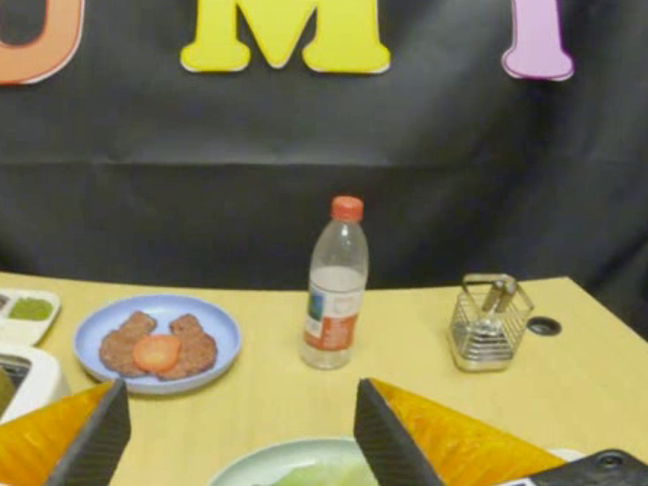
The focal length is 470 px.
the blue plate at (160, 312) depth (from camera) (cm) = 60.2
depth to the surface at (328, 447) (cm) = 38.5
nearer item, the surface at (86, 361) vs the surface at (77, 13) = surface at (86, 361)
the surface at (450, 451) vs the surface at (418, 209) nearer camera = surface at (450, 451)
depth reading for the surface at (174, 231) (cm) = 79.4
